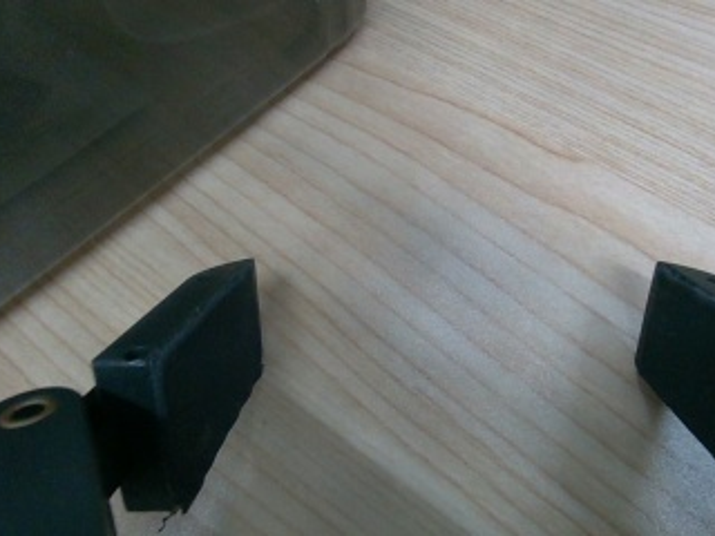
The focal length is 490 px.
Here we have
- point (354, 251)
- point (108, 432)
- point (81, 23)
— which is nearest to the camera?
point (108, 432)

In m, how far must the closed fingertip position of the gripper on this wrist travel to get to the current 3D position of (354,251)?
0.02

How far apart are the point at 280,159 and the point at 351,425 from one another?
70mm

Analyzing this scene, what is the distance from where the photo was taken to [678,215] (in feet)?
0.36

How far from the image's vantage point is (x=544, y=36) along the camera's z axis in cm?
14.4

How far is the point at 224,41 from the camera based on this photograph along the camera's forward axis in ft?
0.36

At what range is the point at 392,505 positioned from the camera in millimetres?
88

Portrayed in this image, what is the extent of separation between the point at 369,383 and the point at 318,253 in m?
0.03

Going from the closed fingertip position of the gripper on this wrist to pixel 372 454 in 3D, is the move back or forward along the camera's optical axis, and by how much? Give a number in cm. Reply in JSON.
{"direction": "back", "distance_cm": 1.8}

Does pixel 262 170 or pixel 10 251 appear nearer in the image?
pixel 10 251

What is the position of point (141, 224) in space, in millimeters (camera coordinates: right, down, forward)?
(-52, -11, 123)

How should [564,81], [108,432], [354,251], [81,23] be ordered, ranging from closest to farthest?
[108,432] < [81,23] < [354,251] < [564,81]

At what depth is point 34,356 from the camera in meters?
0.11

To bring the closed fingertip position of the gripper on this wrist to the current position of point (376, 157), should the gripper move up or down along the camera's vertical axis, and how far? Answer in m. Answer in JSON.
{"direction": "up", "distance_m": 0.035}

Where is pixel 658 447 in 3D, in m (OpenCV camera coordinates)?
(0.058, 0.035, 0.088)

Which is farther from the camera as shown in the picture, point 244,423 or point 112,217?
point 112,217

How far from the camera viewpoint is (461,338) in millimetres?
102

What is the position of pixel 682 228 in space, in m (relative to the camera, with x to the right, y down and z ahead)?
(0.078, -0.009, 0.109)

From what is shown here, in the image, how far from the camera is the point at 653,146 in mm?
121

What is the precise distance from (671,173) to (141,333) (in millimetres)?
124

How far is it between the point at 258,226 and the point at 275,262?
0.44 inches

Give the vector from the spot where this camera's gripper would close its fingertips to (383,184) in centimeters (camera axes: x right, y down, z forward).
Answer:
(-1.2, -2.8, 1.1)

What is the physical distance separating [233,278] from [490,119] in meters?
0.09

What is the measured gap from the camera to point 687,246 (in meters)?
0.11

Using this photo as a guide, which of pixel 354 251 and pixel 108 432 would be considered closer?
pixel 108 432

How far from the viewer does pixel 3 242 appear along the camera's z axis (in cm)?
10.1

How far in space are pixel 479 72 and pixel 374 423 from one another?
103 mm
